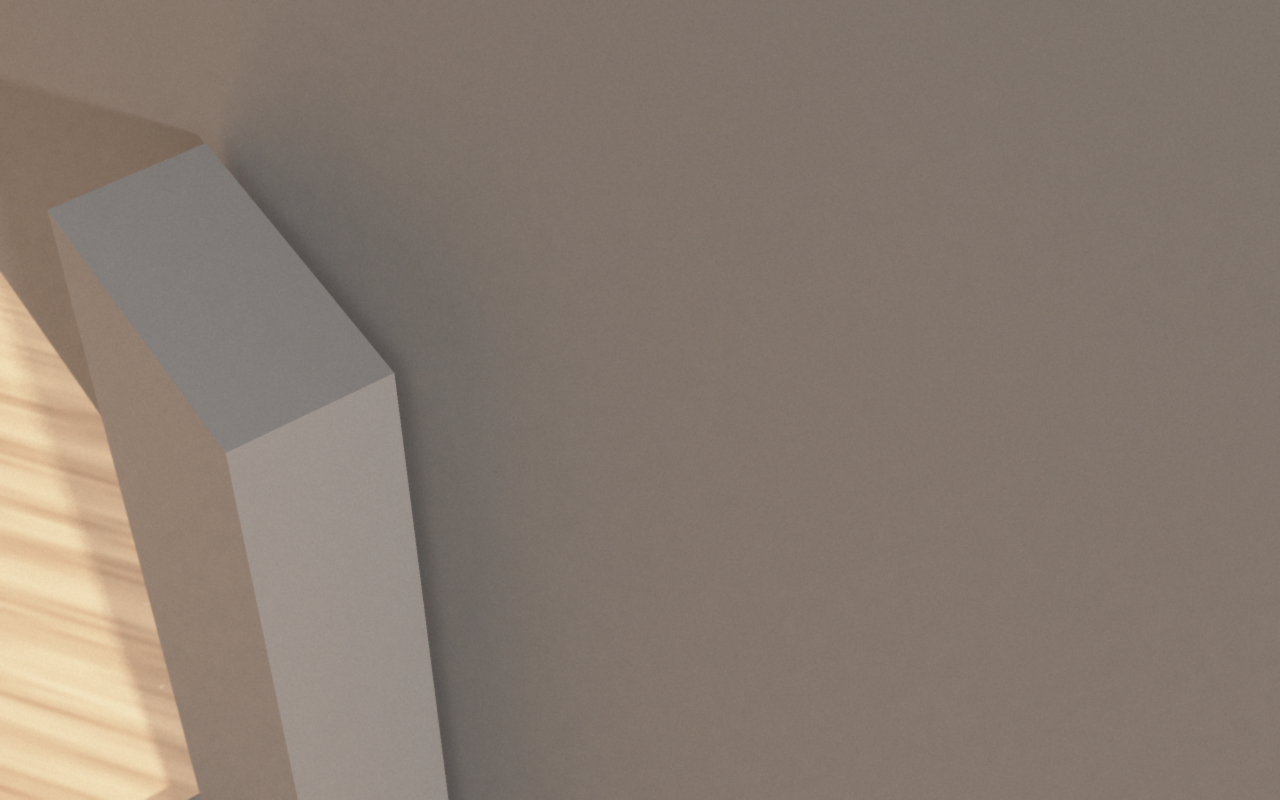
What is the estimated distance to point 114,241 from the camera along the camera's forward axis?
346 millimetres

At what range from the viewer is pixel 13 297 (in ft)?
2.405

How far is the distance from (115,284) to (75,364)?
196 millimetres

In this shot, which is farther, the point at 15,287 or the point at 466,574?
the point at 15,287

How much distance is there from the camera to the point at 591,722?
0.325m

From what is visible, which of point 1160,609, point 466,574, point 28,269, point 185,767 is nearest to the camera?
point 1160,609

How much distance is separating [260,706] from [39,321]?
0.651ft

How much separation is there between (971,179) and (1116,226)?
0.017 metres

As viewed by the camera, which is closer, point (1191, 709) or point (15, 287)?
point (1191, 709)

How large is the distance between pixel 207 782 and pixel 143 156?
11.8cm

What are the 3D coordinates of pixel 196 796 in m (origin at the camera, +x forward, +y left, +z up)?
(0.604, 0.108, -0.097)

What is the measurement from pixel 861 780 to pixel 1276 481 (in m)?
0.094

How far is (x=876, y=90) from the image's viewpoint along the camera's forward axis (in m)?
0.192

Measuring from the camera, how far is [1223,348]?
0.549ft

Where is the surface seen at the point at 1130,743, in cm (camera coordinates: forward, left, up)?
(20.2, -4.0, -2.8)

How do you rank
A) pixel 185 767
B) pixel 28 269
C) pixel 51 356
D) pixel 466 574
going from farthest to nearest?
pixel 51 356 > pixel 185 767 > pixel 28 269 > pixel 466 574

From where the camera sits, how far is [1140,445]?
0.596 feet

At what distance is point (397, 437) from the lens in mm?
337

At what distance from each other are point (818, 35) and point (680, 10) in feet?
0.072

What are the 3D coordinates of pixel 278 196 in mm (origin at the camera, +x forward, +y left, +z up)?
(345, 50, 28)

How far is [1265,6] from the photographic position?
149 mm

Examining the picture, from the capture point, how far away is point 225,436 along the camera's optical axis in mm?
321

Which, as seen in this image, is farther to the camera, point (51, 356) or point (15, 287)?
point (51, 356)
